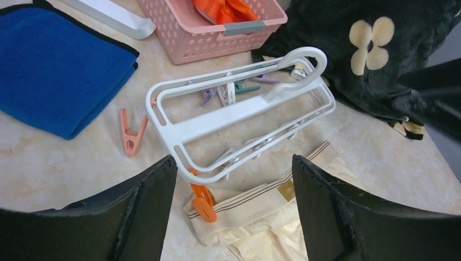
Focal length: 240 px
1. If the photo were rotated 90 degrees counterclockwise, would the small yellowish label @ 285,188 appear above or below the orange clip @ 202,203?
Above
2. If the orange clip @ 202,203 and the small yellowish label @ 285,188 got mixed up and traded places, where would the orange clip @ 202,203 sit relative to the small yellowish label @ 285,188 afterward, right or left?
Right
